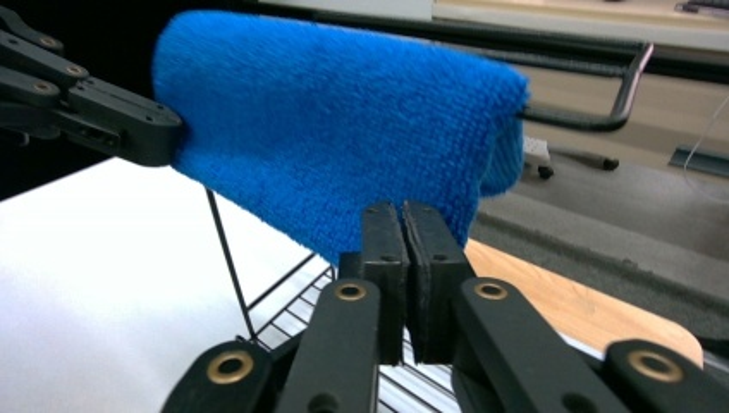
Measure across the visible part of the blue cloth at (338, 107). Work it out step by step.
True size ≈ 8.2 cm
Endpoints: (315, 250), (351, 29)
Size in pixels = √((351 - 315)² + (250 - 29)²) = 224 px
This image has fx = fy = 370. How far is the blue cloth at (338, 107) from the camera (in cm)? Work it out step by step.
Distance from the camera = focal length · true size / size in pixels = 370 · 8.2 / 224 = 13.5 cm
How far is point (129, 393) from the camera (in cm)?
30.7
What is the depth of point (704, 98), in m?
0.986
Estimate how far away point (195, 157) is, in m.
0.171
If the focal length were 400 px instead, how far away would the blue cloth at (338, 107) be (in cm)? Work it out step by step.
Distance from the camera = focal length · true size / size in pixels = 400 · 8.2 / 224 = 14.6 cm
